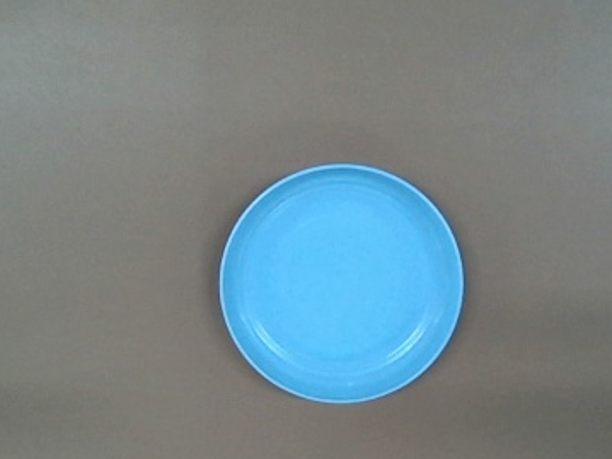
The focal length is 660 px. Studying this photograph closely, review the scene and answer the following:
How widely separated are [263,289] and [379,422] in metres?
0.158

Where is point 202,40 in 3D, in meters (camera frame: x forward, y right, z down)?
(0.541, -0.082, -0.149)

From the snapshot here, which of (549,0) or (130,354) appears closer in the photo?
(549,0)

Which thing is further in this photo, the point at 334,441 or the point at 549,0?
the point at 334,441

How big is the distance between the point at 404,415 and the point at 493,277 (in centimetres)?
14.3

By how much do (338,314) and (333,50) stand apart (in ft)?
0.701

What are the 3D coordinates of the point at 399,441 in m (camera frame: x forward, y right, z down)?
(0.572, 0.084, 0.189)

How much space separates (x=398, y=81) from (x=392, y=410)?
27.8cm

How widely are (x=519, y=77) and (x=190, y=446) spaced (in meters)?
0.419

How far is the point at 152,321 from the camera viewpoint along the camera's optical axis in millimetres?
566

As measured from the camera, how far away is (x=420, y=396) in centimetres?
56.7

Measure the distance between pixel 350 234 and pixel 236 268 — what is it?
9.8cm

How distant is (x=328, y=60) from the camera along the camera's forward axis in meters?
0.541

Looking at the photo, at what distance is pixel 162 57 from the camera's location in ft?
1.783

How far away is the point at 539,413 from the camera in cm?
56.7

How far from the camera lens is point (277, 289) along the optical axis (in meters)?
0.553

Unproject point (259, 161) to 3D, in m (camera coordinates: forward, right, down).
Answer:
(0.550, -0.038, -0.055)

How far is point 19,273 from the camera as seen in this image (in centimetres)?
56.4

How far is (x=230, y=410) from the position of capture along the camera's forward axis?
57.2 cm

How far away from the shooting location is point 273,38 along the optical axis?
1.772 ft
